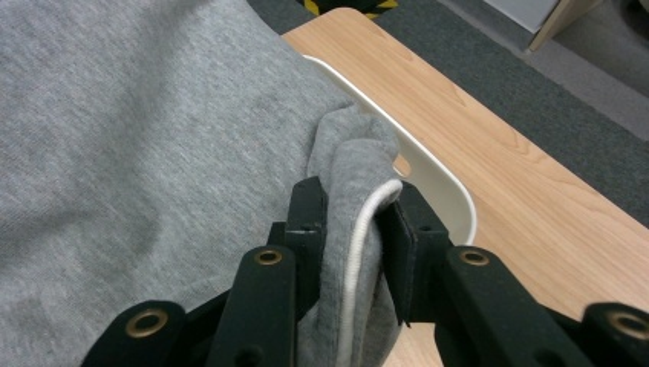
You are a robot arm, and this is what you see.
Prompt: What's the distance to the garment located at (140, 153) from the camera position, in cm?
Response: 11 centimetres from the camera.

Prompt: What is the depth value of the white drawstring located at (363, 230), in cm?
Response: The depth is 8 centimetres.

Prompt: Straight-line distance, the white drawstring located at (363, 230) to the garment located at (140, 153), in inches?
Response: My estimate is 3 inches.

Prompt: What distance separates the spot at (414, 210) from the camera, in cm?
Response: 8 centimetres, roughly.

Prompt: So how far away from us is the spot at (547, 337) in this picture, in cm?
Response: It's 5 centimetres away.

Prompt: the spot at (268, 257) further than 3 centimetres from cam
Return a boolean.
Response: True

